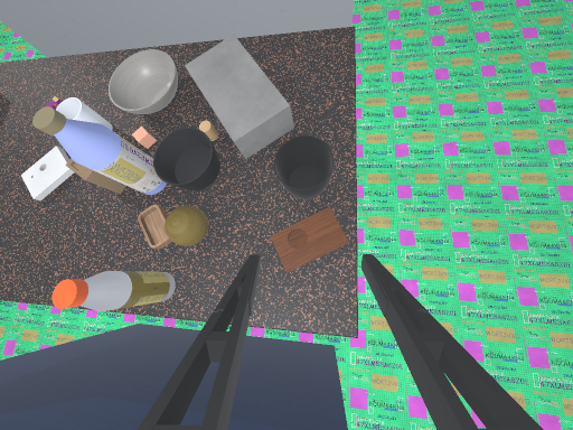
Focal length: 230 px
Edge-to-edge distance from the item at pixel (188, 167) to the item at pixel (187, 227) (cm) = 4
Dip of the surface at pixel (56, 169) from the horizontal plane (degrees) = 1
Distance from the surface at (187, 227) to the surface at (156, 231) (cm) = 11
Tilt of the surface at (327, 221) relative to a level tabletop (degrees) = 0
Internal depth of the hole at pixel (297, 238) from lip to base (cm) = 1
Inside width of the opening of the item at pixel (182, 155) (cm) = 10
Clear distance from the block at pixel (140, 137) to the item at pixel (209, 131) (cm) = 11
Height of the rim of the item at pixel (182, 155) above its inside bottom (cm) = 5
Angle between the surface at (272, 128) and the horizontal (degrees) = 90
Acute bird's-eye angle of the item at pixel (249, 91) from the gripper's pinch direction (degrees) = 58
